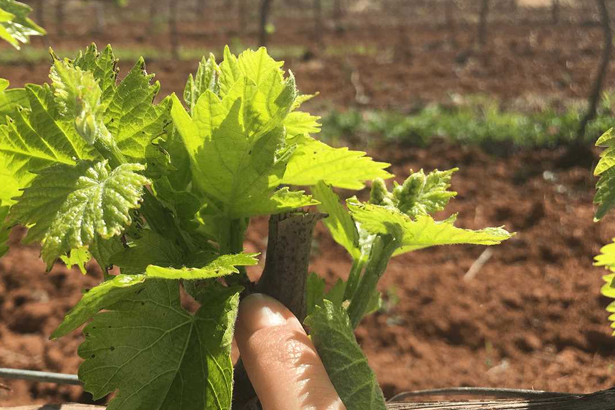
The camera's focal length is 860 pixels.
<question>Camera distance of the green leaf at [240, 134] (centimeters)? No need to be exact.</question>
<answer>24 cm</answer>
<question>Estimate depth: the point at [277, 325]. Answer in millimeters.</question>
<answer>258 mm</answer>
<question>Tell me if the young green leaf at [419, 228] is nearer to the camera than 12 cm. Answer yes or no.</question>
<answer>no</answer>
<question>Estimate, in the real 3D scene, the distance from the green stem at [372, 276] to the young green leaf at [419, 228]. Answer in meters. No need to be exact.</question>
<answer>0.03 m</answer>
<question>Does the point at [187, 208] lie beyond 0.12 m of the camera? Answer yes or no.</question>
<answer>yes</answer>
